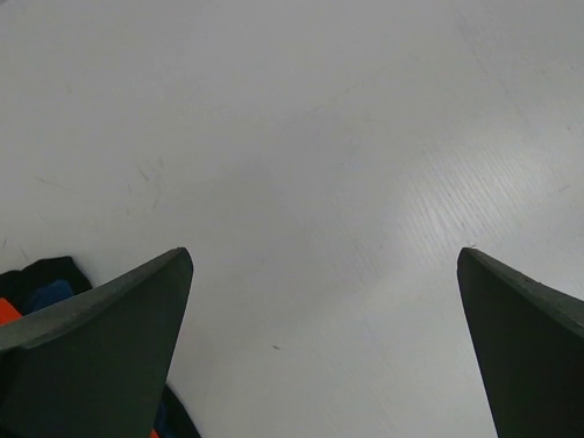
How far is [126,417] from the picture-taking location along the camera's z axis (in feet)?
0.355

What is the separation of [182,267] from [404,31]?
1.144 ft

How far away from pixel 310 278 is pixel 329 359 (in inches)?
3.05

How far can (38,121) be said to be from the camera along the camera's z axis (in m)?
0.466

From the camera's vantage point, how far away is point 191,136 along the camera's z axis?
17.38 inches

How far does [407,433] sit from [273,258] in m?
0.203

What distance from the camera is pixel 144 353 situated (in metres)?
0.118

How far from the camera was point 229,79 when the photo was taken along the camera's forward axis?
0.434 meters

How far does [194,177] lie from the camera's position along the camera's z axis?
442 mm

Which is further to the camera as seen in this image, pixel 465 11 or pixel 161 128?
pixel 161 128

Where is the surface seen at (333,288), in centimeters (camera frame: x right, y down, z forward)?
(3.9, 6.4, 42.2)

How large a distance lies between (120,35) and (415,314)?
38.8 centimetres

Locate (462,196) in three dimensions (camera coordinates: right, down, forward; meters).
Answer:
(0.154, -0.020, 0.402)

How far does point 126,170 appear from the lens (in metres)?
0.453

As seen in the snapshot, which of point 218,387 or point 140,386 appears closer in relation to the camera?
point 140,386

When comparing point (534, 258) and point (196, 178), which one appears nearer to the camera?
point (534, 258)

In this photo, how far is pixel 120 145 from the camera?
453 millimetres

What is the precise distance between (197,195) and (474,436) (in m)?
0.339

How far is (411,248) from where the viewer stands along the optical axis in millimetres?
410

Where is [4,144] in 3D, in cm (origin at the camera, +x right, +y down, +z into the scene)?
(-28.7, -7.5, 47.2)

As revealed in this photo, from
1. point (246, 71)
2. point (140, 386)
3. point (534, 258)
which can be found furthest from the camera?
point (246, 71)

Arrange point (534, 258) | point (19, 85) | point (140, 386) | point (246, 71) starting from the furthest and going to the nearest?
point (19, 85) → point (246, 71) → point (534, 258) → point (140, 386)
